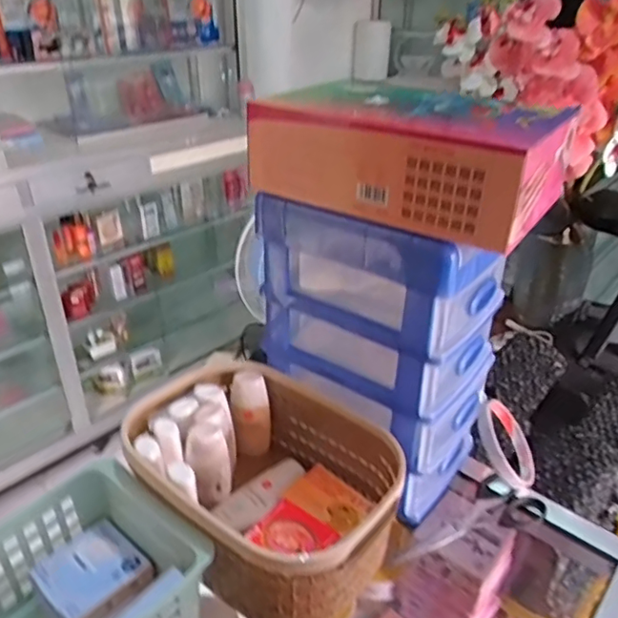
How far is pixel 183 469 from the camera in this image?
1.433 feet

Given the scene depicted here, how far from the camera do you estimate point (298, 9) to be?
8.490ft

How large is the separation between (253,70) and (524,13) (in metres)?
1.659

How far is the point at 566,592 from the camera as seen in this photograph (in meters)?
0.636

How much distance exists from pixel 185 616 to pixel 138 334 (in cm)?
172.1

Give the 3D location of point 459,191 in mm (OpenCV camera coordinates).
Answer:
(95, -74, 364)

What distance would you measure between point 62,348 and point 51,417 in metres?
0.223

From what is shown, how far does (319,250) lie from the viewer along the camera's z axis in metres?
0.456

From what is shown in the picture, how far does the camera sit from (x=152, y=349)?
6.665 ft

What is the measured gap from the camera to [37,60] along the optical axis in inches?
64.35

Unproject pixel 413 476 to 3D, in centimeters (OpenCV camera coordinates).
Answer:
(9.0, 14.4, 49.5)

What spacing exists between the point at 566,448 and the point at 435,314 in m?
0.390

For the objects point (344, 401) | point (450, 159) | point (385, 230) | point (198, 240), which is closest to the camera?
point (450, 159)

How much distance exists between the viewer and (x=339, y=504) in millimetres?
494

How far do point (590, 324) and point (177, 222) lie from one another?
54.57 inches

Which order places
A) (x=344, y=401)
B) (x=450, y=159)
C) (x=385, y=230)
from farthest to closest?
(x=344, y=401) > (x=385, y=230) > (x=450, y=159)

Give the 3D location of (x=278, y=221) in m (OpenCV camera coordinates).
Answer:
(-0.025, -0.070, 0.465)

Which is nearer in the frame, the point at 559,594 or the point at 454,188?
the point at 454,188

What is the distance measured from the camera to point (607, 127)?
96.8cm

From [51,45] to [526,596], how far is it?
1.734m

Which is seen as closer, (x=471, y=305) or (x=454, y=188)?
(x=454, y=188)

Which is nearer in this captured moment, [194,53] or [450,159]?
[450,159]

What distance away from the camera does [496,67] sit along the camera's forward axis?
39.88 inches
